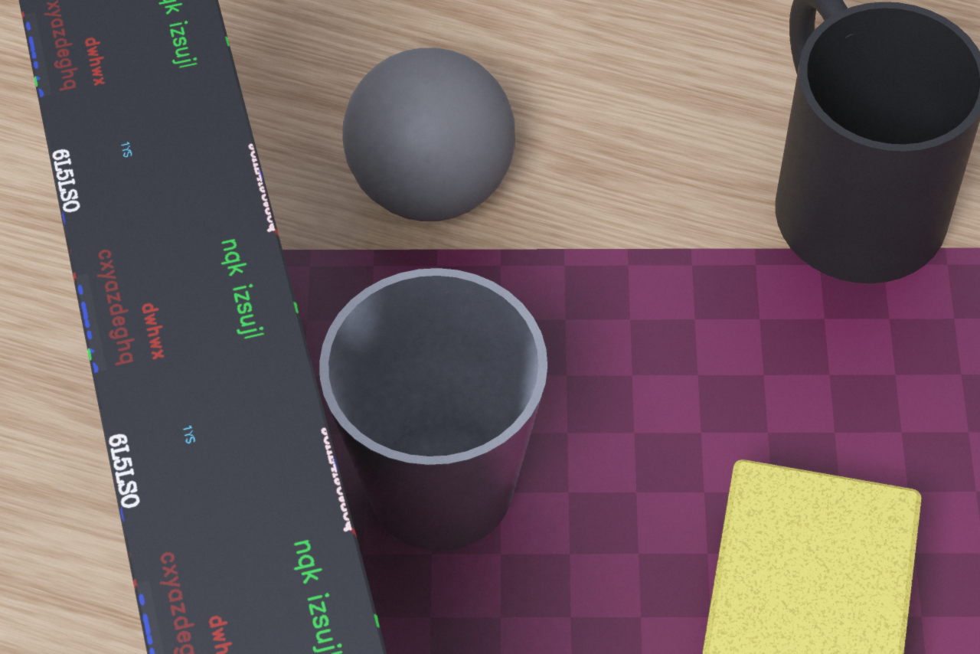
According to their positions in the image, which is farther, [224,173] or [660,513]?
[660,513]

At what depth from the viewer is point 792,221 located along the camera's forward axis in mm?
849

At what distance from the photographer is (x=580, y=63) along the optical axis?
91.3 cm

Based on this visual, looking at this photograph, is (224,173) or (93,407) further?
(93,407)

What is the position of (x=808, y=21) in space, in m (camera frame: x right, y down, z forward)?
(0.124, -0.119, 0.860)

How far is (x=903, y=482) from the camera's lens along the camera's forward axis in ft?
2.650

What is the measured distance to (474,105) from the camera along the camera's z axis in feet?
2.710

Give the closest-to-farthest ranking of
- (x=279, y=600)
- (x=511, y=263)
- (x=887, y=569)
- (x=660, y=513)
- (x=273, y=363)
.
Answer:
1. (x=279, y=600)
2. (x=273, y=363)
3. (x=887, y=569)
4. (x=660, y=513)
5. (x=511, y=263)

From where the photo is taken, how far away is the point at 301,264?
0.860m

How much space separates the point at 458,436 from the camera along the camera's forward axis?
815 millimetres

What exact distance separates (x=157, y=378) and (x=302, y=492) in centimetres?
5.3

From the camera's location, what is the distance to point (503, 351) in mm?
768

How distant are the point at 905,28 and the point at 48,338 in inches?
13.52

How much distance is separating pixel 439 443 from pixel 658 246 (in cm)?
12.4

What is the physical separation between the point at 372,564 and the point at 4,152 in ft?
0.786

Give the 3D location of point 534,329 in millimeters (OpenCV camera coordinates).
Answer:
(15, 1, 741)

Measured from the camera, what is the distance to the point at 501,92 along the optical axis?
844 mm
